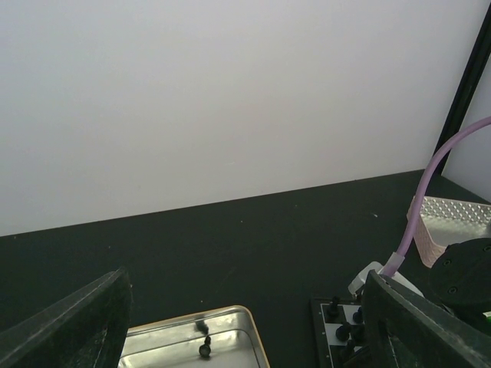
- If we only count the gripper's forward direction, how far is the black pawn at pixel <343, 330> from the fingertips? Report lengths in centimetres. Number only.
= 20.3
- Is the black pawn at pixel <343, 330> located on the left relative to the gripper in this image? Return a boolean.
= false
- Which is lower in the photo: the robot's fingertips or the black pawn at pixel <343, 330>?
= the black pawn at pixel <343, 330>
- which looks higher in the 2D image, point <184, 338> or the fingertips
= the fingertips
